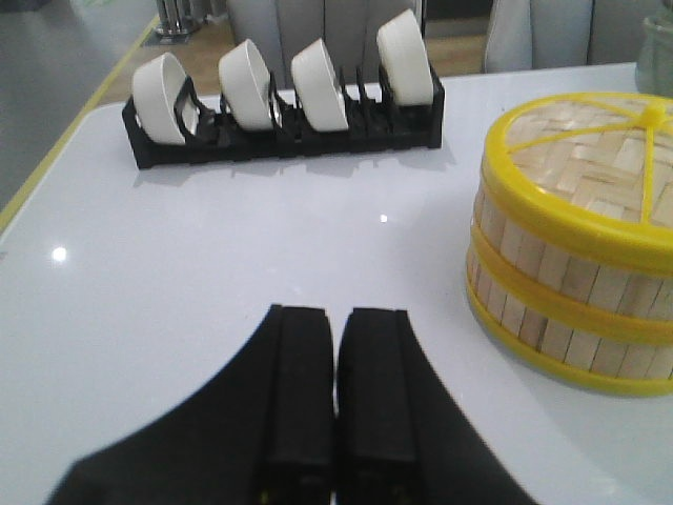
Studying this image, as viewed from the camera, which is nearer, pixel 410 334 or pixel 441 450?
pixel 441 450

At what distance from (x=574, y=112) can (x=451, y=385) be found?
0.239m

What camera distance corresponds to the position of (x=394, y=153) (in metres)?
0.692

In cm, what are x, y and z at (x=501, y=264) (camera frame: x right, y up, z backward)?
(12.7, -2.7, -40.0)

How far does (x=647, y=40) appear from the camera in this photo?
2.322 feet

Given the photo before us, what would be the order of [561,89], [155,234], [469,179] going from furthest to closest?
[561,89], [469,179], [155,234]

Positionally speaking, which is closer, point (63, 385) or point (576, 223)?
point (576, 223)

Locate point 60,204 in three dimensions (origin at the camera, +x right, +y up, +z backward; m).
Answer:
(-0.334, 0.030, -0.628)

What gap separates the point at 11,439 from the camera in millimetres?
378

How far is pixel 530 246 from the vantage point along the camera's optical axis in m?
0.364

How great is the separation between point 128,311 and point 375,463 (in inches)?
17.73

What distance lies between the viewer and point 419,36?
2.100 ft

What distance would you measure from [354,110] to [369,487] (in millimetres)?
695

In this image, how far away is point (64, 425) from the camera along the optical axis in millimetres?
386

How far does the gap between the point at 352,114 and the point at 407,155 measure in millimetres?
106

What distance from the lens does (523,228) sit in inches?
14.29

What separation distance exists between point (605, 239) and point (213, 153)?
0.500 meters

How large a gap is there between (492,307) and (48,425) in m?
0.355

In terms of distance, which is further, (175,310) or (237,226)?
(237,226)

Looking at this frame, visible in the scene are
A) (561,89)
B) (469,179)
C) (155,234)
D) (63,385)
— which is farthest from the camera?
(561,89)

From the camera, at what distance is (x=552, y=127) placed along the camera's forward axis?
1.325ft

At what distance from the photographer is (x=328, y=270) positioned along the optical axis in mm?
512

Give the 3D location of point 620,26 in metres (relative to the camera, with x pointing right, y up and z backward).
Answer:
(0.522, 0.373, -0.958)
